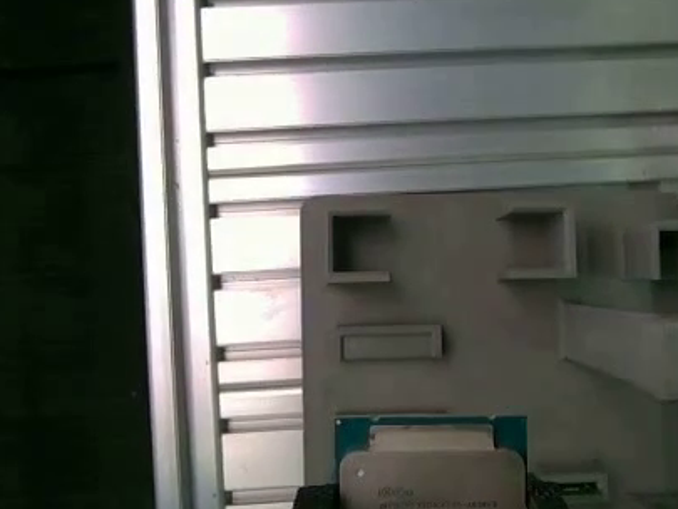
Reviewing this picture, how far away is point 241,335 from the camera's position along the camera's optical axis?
376 mm

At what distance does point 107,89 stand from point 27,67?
148 millimetres

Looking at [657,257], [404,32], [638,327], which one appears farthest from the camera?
[404,32]

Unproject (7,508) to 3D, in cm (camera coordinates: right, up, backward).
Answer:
(-59.2, -45.5, -123.1)

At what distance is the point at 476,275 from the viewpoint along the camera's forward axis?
36.5 cm

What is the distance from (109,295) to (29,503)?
0.40 m

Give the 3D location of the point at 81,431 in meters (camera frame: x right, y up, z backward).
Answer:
(-0.460, -0.317, -1.225)

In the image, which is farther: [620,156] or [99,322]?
[99,322]

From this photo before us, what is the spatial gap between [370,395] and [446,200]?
11.6 centimetres

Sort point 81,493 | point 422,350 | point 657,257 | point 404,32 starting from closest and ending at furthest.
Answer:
point 657,257 < point 422,350 < point 404,32 < point 81,493

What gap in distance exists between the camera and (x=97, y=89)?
1.24 metres

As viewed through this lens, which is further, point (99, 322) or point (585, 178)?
point (99, 322)

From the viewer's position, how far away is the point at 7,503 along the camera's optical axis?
123.1 cm

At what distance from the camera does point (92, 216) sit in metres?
1.24

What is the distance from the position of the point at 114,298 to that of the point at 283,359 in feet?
3.05

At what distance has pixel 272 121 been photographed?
37.8cm

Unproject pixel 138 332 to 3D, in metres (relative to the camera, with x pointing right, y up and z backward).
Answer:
(-0.358, -0.140, -1.222)

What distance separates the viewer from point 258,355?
14.79 inches

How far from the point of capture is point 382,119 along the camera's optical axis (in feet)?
1.23

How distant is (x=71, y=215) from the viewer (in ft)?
4.07

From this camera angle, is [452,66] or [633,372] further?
[452,66]

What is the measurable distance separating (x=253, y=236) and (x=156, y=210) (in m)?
0.06

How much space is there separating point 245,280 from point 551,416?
18.7 centimetres
